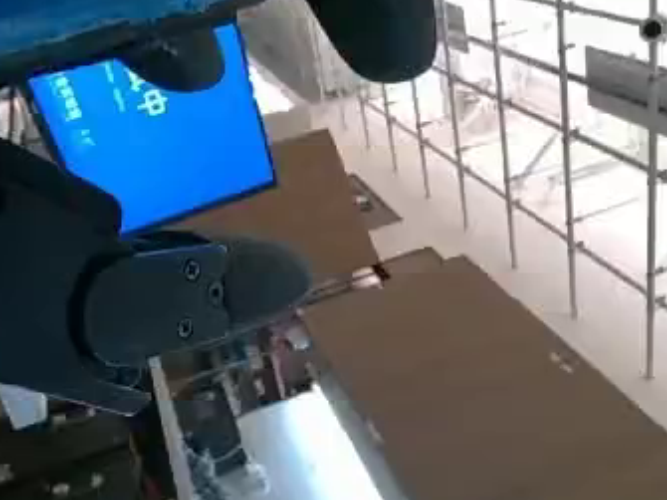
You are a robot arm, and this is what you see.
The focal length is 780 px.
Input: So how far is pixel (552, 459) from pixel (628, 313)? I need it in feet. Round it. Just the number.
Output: 4
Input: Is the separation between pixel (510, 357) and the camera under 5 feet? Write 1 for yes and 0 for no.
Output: 0
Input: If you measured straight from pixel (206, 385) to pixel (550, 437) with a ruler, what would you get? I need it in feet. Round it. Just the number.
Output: 5
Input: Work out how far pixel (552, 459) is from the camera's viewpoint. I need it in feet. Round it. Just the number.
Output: 9
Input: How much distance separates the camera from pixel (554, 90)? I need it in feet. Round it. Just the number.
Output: 12
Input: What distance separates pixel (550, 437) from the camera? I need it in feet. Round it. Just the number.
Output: 9
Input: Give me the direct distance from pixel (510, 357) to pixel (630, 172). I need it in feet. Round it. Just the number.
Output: 3
